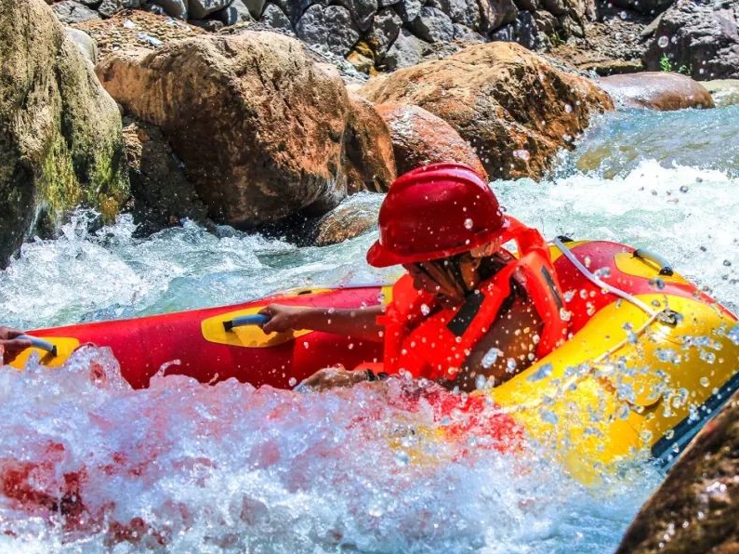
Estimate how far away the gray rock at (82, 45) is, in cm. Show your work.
Edges: (64, 27), (97, 64)
Real size: about 34.9 cm
Size in the image = sqrt((97 - 64)^2 + (64 - 27)^2) = 50 px
Focal length: about 1050 px
Distance = focal length * real size / size in the image = 1050 * 34.9 / 50 = 732.9 cm
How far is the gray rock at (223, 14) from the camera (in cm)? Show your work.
Edges: (208, 17), (236, 0)
Real size: about 37.5 cm
Size in the image = sqrt((236 - 208)^2 + (17 - 0)^2) = 33 px
Distance = focal length * real size / size in the image = 1050 * 37.5 / 33 = 1193.2 cm
